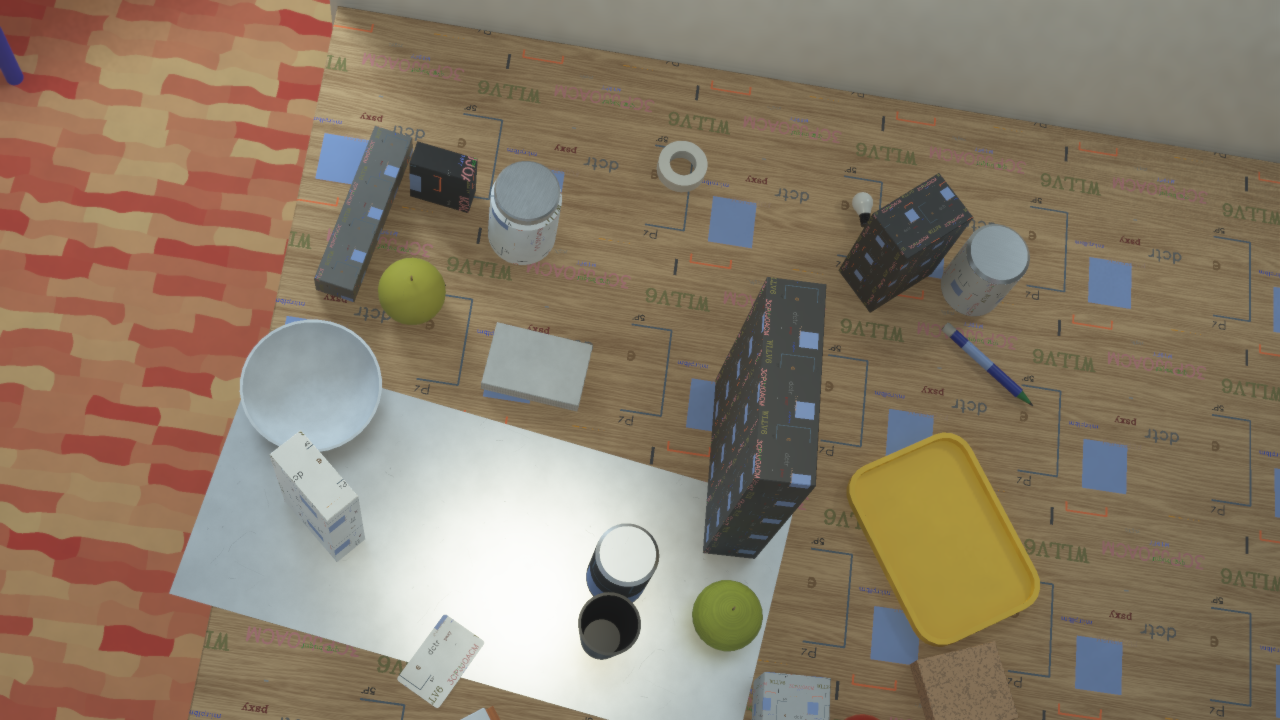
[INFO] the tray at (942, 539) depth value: 1.9 metres
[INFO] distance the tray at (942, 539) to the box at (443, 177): 0.7 metres
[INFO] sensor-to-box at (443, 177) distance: 1.9 metres
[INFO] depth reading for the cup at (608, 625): 1.8 metres
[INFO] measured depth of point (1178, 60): 1.9 metres
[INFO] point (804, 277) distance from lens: 2.0 metres
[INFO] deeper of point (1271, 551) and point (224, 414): point (224, 414)
